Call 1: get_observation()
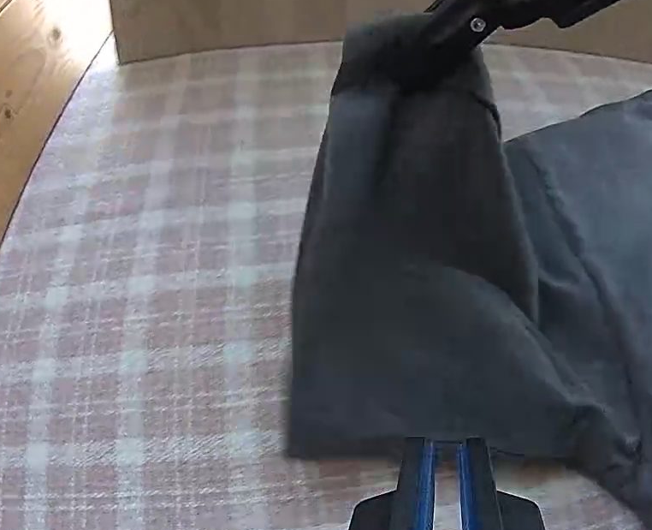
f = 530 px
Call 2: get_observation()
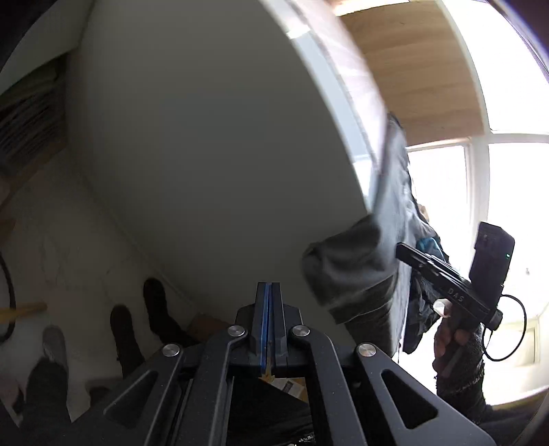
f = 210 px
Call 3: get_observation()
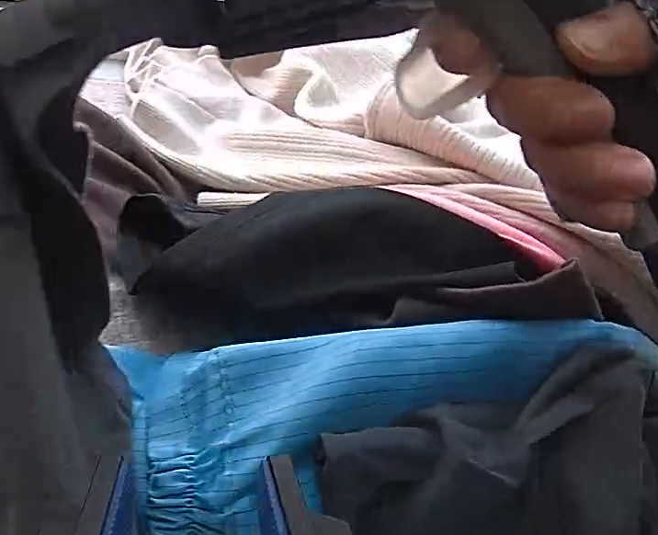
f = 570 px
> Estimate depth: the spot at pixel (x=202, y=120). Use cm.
around 35.2 centimeters
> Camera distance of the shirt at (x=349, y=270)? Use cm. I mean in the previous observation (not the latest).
around 17.6 centimeters
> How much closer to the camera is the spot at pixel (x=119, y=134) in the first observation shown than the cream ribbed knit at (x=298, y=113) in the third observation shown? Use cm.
7.9 centimeters
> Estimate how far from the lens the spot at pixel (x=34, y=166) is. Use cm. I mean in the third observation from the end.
around 28.9 centimeters
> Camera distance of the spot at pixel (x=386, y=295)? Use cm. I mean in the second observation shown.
around 20.3 centimeters
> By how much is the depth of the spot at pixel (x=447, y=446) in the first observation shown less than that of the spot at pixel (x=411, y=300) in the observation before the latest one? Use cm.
28.9 centimeters
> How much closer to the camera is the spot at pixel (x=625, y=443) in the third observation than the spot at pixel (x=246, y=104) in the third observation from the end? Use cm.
13.0 centimeters
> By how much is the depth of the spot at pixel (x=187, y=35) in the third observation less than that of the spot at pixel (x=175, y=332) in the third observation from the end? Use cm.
10.4 centimeters
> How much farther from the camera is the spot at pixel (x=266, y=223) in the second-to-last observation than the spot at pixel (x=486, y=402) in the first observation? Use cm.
3.8 centimeters
